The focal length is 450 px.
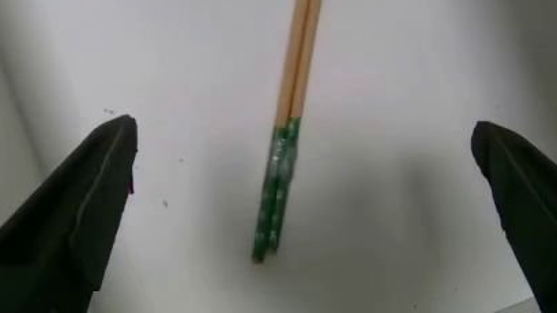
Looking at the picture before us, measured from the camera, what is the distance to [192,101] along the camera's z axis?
23.8 cm

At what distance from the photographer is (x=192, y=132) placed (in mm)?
239

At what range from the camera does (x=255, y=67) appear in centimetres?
23.8

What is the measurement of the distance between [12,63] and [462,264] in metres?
0.27

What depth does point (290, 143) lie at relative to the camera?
239mm

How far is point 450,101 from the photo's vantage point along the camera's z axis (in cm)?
24.2

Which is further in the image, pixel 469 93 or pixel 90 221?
pixel 469 93

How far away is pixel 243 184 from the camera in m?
0.24

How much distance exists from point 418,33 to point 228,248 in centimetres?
15.6

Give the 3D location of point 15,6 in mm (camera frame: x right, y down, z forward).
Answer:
(-140, -81, 233)

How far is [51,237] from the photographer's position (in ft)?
0.26

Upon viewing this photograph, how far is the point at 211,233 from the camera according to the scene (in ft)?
0.79

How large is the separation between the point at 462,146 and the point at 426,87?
0.122 feet

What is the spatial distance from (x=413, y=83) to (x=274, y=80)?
7.5 centimetres

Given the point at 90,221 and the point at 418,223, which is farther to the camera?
the point at 418,223

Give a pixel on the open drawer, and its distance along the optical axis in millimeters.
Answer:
(86, 22), 235 millimeters

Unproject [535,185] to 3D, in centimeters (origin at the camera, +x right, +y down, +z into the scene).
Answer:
(5.4, 0.6, 9.4)
